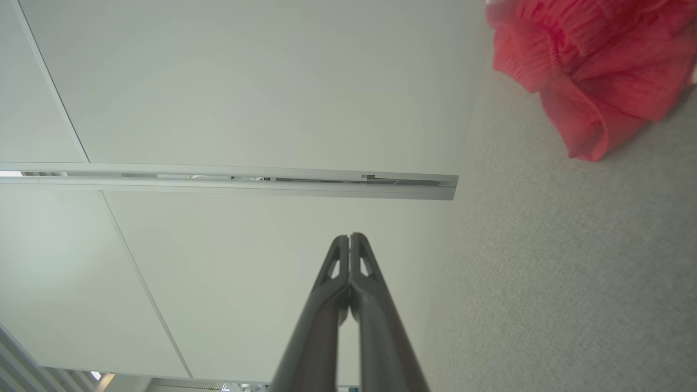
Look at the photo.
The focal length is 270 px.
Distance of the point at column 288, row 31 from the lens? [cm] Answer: 56.0 cm
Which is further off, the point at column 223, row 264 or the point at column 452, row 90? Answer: the point at column 223, row 264
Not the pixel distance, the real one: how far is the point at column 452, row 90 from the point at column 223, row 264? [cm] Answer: 81.3 cm
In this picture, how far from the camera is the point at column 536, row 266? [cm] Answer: 21.5 cm
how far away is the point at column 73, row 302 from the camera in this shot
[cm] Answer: 93.7 cm
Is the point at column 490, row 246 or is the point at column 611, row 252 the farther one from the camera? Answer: the point at column 490, row 246
